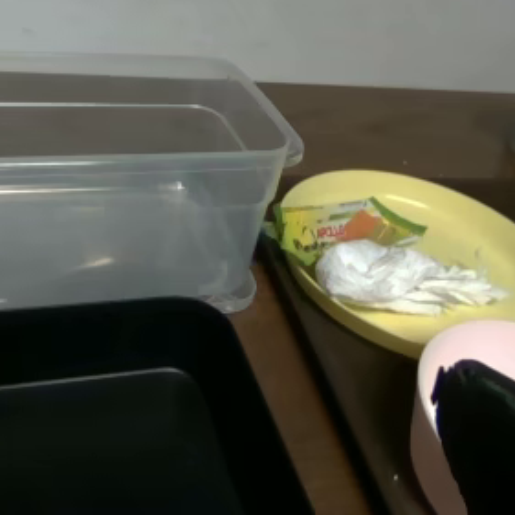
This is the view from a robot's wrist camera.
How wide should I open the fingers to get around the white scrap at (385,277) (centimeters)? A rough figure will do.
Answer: For the white scrap at (385,277), the width is 4 cm.
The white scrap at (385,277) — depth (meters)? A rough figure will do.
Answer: The white scrap at (385,277) sits 0.34 m from the camera.
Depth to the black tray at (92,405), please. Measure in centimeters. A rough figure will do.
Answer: The distance between the lens and the black tray at (92,405) is 28 cm.
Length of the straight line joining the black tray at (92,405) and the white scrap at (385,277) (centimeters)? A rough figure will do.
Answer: Taking depth into account, the black tray at (92,405) and the white scrap at (385,277) are 18 cm apart.
